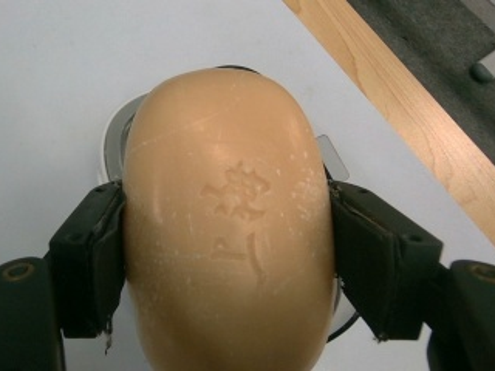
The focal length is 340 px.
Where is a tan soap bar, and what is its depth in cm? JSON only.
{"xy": [229, 248], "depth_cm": 7.5}
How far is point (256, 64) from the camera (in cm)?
21.6
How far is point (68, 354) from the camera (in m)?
0.16
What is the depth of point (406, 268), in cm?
6.8
